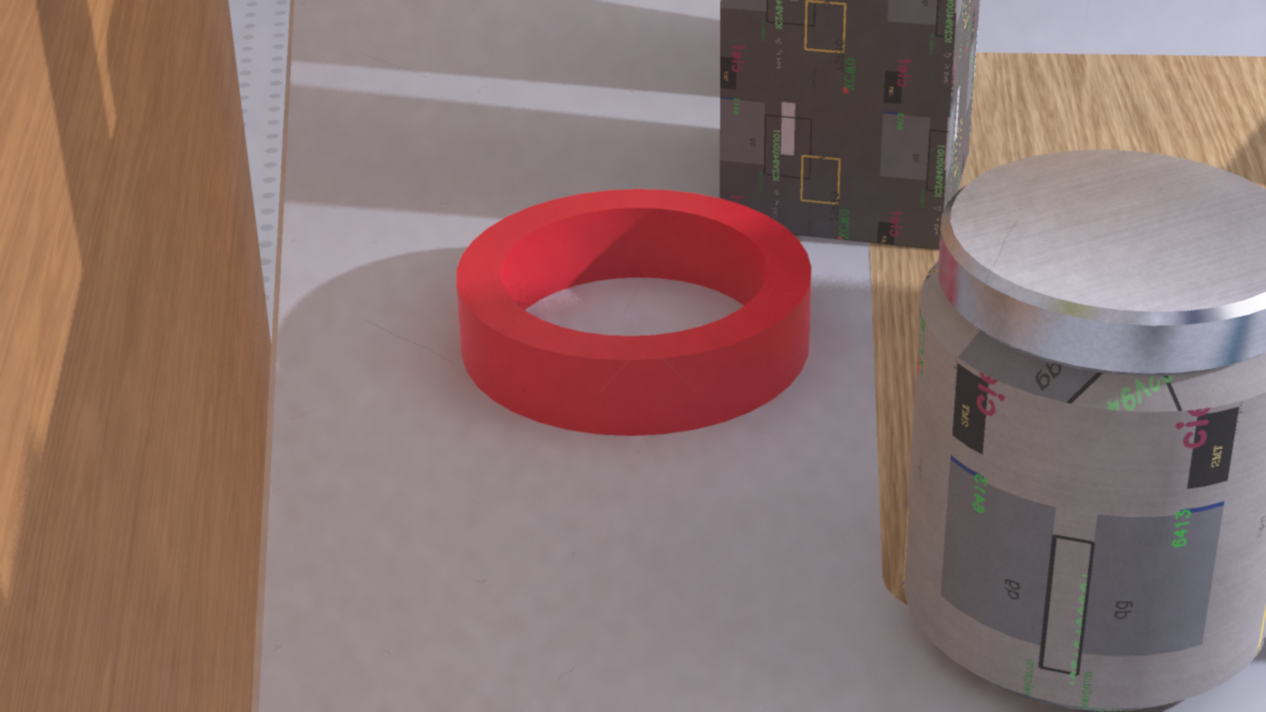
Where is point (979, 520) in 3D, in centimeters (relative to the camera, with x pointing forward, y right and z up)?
(44.9, 7.4, -3.5)

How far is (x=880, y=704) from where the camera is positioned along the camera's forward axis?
469mm

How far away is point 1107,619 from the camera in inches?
17.53

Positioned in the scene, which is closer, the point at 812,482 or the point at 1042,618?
the point at 1042,618

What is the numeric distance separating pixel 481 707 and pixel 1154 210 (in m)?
0.185

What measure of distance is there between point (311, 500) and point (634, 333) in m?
0.118

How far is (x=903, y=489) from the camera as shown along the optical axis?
0.541 m

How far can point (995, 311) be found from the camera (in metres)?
0.427

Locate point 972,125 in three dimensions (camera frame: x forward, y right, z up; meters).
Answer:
(0.731, 0.119, 0.081)

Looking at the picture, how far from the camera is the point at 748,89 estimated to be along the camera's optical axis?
2.102 ft

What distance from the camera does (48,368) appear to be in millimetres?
643

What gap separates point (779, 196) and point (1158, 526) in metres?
0.248

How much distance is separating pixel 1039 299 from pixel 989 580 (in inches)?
2.74

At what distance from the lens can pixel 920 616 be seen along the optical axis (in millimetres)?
481

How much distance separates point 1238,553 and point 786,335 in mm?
164

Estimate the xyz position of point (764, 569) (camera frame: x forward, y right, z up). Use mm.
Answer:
(513, 32, -52)

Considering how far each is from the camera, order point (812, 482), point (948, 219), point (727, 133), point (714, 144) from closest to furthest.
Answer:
point (948, 219) < point (812, 482) < point (727, 133) < point (714, 144)

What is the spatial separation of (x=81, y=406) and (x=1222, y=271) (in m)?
0.409

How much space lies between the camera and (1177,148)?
0.712 meters

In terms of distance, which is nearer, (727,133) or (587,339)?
(587,339)

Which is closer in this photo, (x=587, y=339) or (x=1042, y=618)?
(x=1042, y=618)

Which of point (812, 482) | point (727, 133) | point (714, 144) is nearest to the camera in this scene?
point (812, 482)

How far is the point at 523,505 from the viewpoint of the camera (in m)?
0.538
